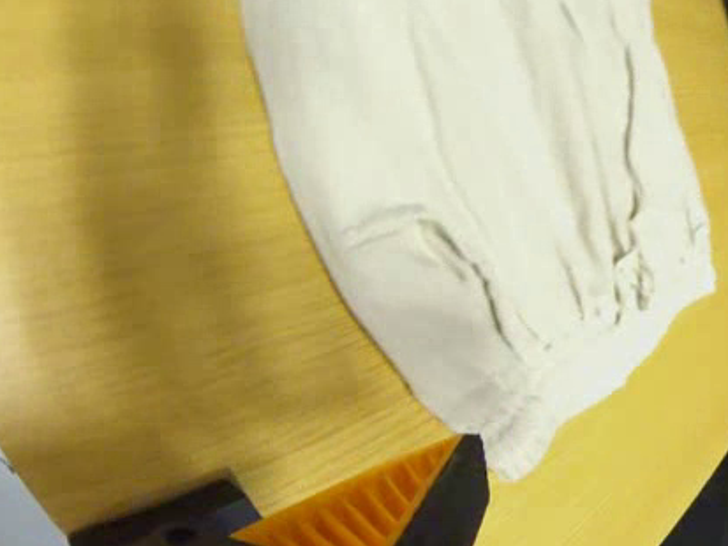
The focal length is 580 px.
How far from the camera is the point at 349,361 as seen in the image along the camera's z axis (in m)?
0.223

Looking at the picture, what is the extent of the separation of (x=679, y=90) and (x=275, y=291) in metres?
0.409

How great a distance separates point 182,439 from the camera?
182 mm

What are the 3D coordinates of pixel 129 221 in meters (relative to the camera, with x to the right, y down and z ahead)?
(-0.081, -0.015, 0.178)

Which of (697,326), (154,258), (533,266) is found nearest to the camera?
(154,258)

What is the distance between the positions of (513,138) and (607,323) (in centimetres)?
13.4

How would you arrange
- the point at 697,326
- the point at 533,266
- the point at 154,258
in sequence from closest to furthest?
the point at 154,258 → the point at 533,266 → the point at 697,326

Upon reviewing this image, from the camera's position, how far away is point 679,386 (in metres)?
0.374

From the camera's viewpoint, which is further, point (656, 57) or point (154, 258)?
point (656, 57)

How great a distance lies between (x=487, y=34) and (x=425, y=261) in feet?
0.451

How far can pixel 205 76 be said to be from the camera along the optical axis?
19.0cm

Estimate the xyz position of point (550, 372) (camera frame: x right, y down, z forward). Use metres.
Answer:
(0.092, 0.060, 0.276)

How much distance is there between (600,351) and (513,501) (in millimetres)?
111

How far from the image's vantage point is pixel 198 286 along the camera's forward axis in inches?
7.52

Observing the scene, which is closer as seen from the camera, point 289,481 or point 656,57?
point 289,481

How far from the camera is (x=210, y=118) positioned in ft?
0.631

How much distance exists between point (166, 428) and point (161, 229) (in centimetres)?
7.2

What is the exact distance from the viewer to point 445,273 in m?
0.243

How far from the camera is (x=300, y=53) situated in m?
0.205

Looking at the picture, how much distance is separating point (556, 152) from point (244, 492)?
0.808 ft

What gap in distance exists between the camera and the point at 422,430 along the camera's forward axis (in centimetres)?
23.7

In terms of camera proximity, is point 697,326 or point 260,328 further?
point 697,326

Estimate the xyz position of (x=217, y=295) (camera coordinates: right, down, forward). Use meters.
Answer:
(-0.052, 0.010, 0.195)
